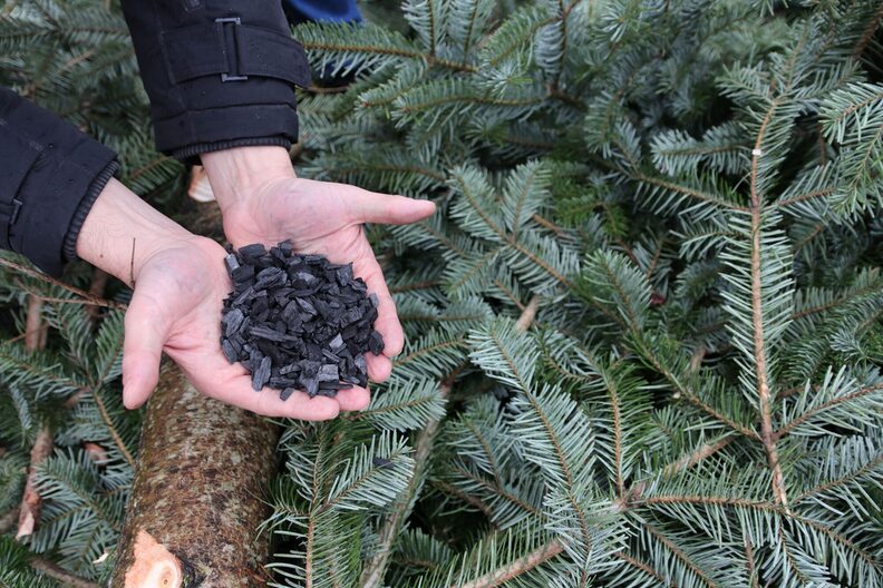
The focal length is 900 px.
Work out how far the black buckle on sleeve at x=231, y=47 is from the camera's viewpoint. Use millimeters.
744 mm
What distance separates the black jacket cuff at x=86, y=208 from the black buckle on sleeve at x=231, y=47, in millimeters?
177 mm
